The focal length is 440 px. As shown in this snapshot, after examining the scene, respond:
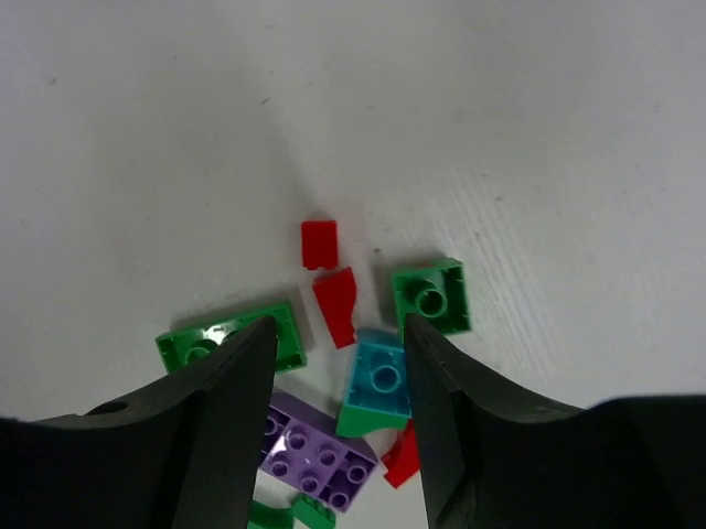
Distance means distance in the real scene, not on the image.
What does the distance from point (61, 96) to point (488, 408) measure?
0.724ft

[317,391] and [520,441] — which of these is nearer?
[520,441]

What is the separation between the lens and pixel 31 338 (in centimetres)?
21.0

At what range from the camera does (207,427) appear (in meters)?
0.079

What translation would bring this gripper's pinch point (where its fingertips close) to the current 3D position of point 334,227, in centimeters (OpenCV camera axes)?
(-0.4, -3.7, 4.2)

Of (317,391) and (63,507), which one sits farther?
(317,391)

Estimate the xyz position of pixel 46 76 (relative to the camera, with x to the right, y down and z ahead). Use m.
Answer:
(-0.137, -0.085, 0.192)

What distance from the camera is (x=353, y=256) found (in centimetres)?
20.8

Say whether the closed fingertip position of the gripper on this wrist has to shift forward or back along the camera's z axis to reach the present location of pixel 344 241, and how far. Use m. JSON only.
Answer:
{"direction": "forward", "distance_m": 0.058}

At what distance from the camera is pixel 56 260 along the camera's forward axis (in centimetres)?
20.5

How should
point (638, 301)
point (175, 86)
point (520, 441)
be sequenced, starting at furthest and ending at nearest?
point (638, 301) → point (175, 86) → point (520, 441)

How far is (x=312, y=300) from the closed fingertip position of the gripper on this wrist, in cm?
6.4

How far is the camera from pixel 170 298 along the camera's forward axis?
0.685ft

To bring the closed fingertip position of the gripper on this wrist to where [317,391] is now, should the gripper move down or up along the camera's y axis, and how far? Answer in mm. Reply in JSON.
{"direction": "down", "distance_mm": 43}

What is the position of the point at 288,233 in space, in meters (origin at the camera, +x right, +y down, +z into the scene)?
(-0.031, -0.016, 0.206)

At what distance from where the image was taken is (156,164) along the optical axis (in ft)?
0.653

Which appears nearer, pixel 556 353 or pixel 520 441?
pixel 520 441

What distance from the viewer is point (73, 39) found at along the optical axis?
19.0 cm

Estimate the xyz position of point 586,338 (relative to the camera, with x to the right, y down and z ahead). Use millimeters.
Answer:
(116, 36, 218)

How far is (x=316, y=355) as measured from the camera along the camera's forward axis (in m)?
0.215

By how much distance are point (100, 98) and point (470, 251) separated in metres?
0.184

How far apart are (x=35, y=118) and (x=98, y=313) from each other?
9.3 cm

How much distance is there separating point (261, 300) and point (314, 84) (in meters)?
0.103

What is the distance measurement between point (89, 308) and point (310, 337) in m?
0.107

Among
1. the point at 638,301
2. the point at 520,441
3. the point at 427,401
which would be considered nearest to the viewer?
the point at 520,441

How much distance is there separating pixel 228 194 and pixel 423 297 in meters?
0.101

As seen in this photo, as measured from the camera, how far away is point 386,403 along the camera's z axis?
197 mm
